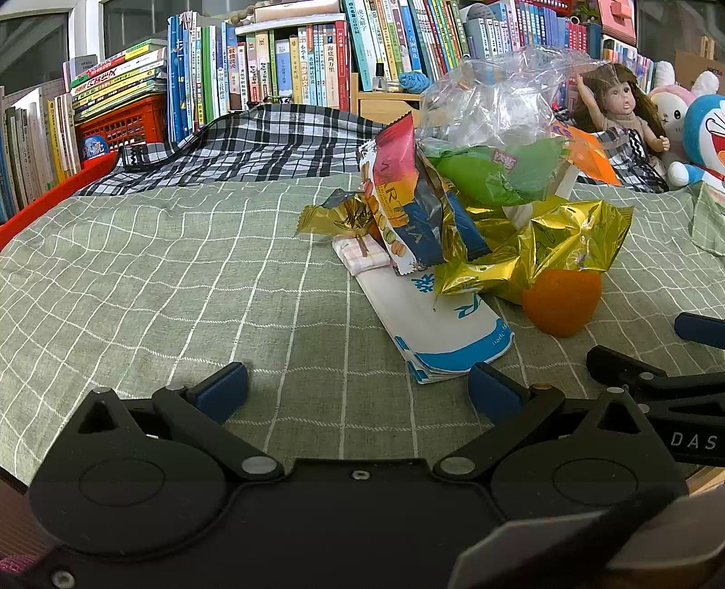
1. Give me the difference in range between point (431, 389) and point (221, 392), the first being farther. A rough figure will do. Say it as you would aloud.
three centimetres
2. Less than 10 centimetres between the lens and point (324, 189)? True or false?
false
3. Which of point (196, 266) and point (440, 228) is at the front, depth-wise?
point (440, 228)
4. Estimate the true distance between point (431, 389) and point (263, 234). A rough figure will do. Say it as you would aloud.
eighteen centimetres
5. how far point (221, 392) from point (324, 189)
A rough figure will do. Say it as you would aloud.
twenty-four centimetres
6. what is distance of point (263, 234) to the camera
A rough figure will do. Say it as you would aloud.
twenty-six centimetres
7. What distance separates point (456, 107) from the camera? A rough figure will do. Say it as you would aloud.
twenty centimetres
